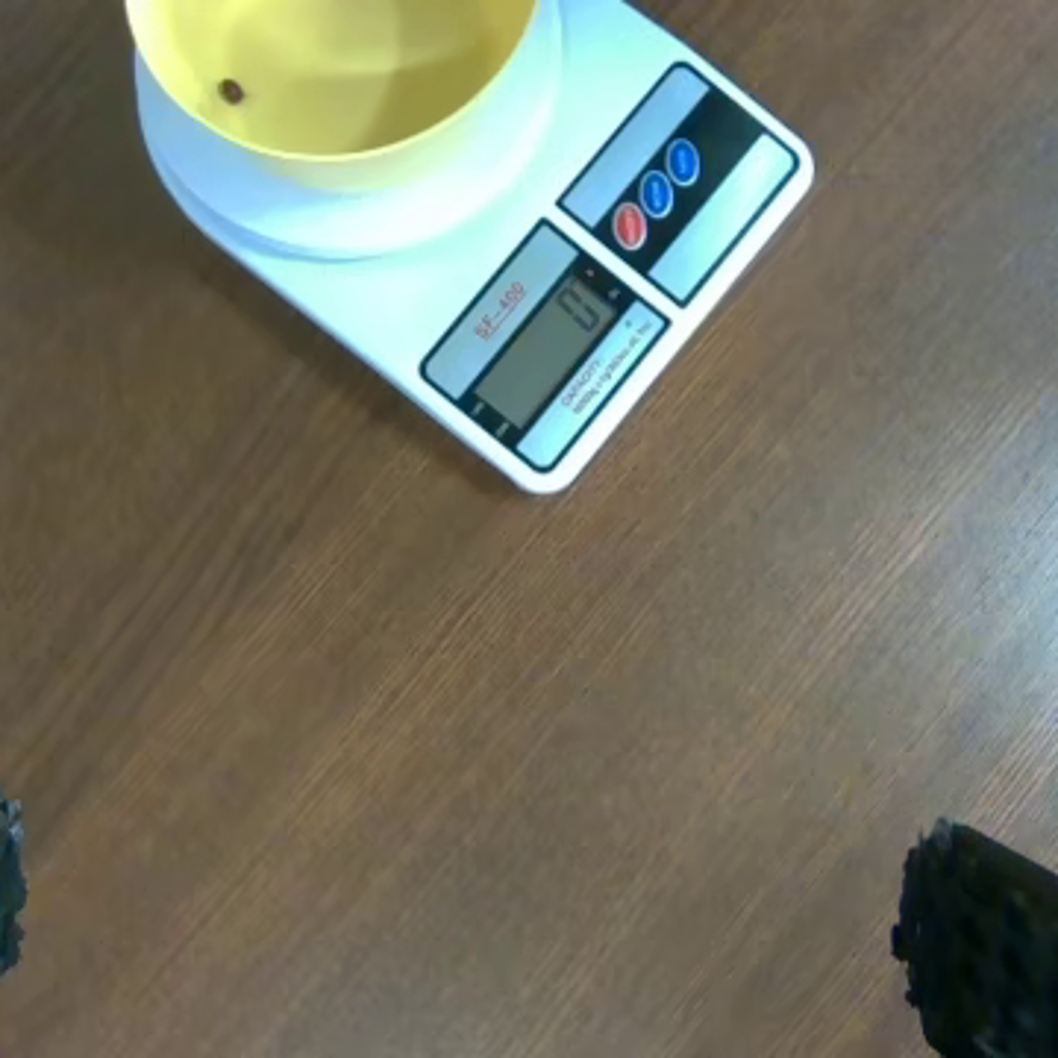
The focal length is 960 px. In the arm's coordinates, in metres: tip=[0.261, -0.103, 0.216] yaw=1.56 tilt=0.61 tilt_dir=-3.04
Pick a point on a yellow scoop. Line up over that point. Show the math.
Yellow scoop: pixel (336, 83)
Where the gripper would land: (524, 734)
Error right in the image: about -0.059 m
Error up in the image: about 0.207 m
Image right, in the arm's axes = (cos(yaw), sin(yaw)) = (cos(1.56), sin(1.56)) = (0.011, 1.000)
Image up, in the arm's axes = (-sin(yaw), cos(yaw)) = (-1.000, 0.011)
Move = error right * image right + error up * image up = -0.059 * (0.011, 1.000) + 0.207 * (-1.000, 0.011) = (-0.208, -0.057) m
Target = tip + move = (0.261, -0.103) + (-0.208, -0.057) = (0.053, -0.160) m
Distance to move = sqrt((-0.208)^2 + (-0.057)^2) = 0.216 m
Lined up before the move (within 0.02 m)? 0.216 >= 0.02, so no
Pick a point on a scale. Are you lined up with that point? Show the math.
Scale: pixel (518, 277)
Where the gripper would land: (524, 734)
Error right in the image: about -0.002 m
Error up in the image: about 0.150 m
Image right, in the arm's axes = (cos(yaw), sin(yaw)) = (cos(1.56), sin(1.56)) = (0.011, 1.000)
Image up, in the arm's axes = (-sin(yaw), cos(yaw)) = (-1.000, 0.011)
Move = error right * image right + error up * image up = -0.002 * (0.011, 1.000) + 0.150 * (-1.000, 0.011) = (-0.150, 0.000) m
Target = tip + move = (0.261, -0.103) + (-0.150, 0.000) = (0.111, -0.103) m
Distance to move = sqrt((-0.150)^2 + 0.000^2) = 0.150 m
Lined up (within 0.02 m)? 0.150 >= 0.02, so no
